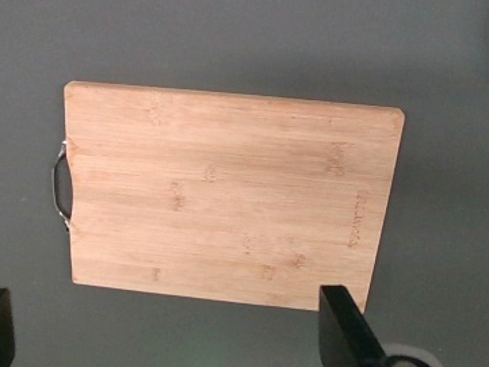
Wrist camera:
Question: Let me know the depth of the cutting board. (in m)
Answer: 0.544

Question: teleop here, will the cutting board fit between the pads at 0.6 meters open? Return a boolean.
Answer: true

